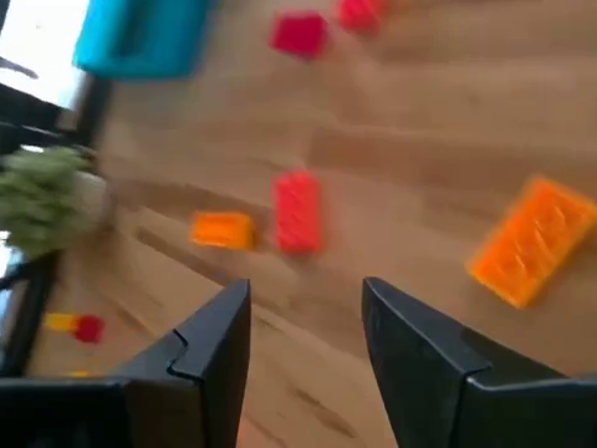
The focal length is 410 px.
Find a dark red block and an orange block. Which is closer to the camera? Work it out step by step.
Dark red block: pixel (88, 322), depth ≈ 54.9 cm
Orange block: pixel (551, 219), depth ≈ 21.8 cm
Compare the depths: 21.8 < 54.9
Closer: orange block
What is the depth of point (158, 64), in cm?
49.3
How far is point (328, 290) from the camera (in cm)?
32.2
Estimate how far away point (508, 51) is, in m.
0.267
